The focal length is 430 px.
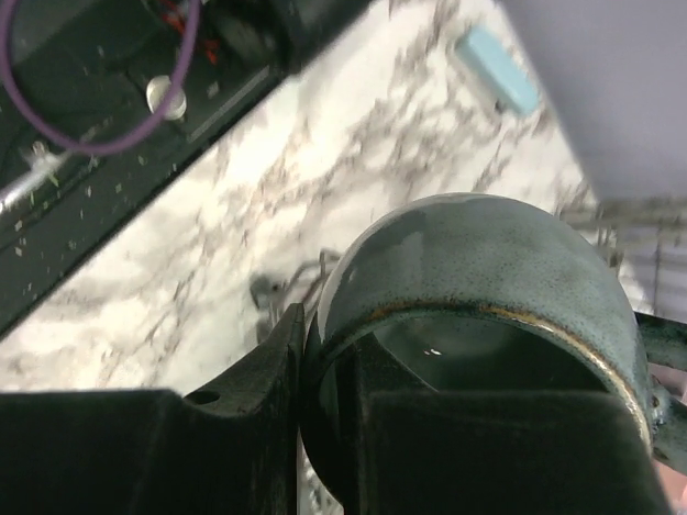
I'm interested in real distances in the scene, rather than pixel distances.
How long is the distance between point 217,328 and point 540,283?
352mm

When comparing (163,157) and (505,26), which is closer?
(163,157)

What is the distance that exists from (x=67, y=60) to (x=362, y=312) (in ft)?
1.131

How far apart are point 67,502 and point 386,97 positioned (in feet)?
1.447

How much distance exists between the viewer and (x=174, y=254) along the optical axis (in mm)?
375

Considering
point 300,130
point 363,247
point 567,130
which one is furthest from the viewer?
point 567,130

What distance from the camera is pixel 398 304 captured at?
9.2 centimetres

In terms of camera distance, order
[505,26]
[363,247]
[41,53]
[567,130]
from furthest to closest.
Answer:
[567,130]
[505,26]
[41,53]
[363,247]

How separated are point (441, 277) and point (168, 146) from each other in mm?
328

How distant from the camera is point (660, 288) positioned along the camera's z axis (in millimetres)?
616

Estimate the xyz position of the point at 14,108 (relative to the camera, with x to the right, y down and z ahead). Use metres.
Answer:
(-0.239, -0.109, 0.312)

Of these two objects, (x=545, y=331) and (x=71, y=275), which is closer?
(x=545, y=331)

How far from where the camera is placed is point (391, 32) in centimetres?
41.9

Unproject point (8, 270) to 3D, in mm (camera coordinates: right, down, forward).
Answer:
(-257, 10, 329)

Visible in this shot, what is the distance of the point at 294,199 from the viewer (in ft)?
1.343

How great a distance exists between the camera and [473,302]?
0.288ft

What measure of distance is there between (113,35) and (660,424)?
39.8 cm

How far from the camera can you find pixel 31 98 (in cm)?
31.4

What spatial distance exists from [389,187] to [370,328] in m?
0.365

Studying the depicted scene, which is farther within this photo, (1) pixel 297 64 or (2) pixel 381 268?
(1) pixel 297 64

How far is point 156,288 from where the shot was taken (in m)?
0.374

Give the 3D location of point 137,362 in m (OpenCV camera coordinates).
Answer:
(-0.180, 0.093, 0.378)

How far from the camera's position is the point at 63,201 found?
1.101ft
